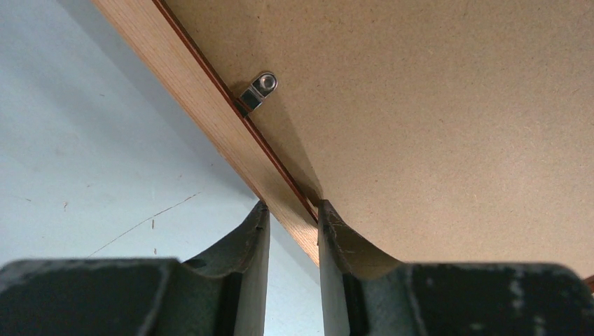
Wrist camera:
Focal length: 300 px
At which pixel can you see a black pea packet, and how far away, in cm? No black pea packet visible
